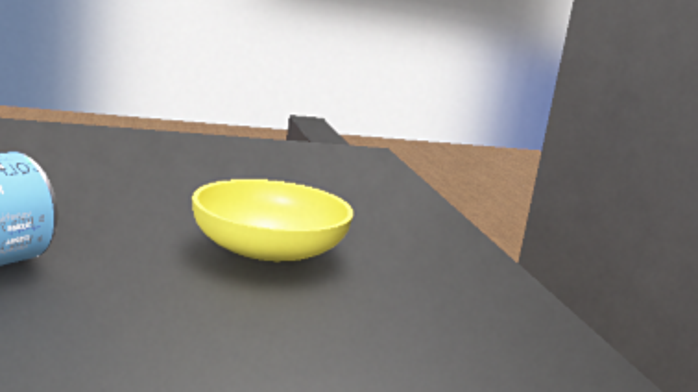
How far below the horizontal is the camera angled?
Roughly 17°.
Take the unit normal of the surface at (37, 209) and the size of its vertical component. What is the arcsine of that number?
Roughly 15°.
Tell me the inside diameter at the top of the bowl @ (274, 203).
Roughly 9 cm.
